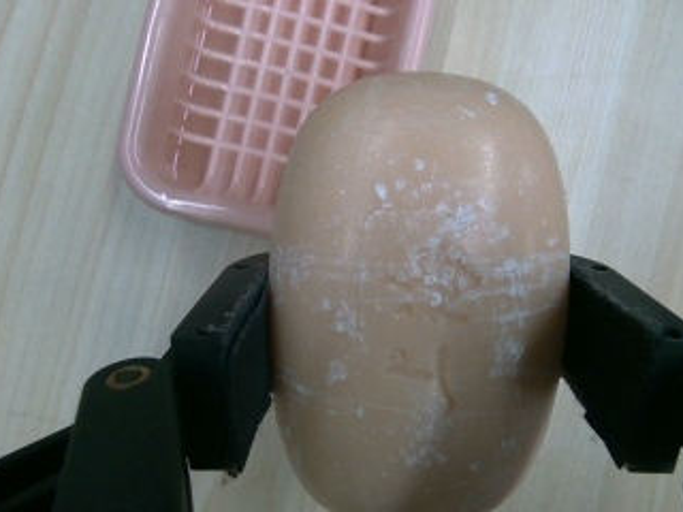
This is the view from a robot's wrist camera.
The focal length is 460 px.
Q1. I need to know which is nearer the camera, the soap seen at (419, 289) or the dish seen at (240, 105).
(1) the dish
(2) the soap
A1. 2

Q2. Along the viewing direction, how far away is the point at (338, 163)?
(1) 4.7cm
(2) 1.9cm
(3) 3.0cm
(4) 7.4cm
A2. 4

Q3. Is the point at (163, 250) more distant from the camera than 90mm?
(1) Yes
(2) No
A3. 1

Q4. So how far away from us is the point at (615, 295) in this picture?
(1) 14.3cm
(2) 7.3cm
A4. 2

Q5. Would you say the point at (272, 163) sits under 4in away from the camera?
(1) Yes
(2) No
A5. 2

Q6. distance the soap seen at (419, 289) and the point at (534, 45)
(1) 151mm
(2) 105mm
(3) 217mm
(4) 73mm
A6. 1

